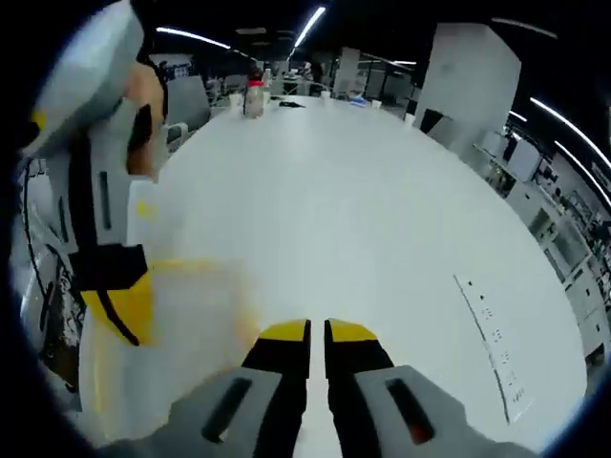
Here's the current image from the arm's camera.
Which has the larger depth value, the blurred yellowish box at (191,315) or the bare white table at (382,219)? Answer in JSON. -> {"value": "bare white table"}
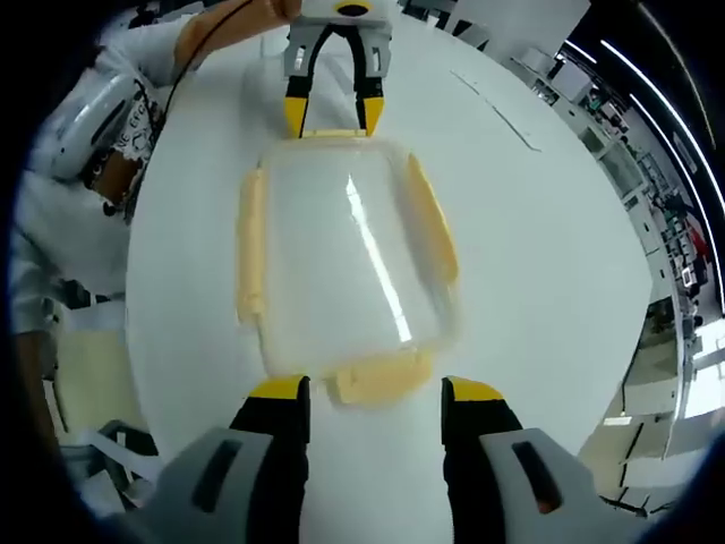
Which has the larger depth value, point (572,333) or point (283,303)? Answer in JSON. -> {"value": "point (572,333)"}
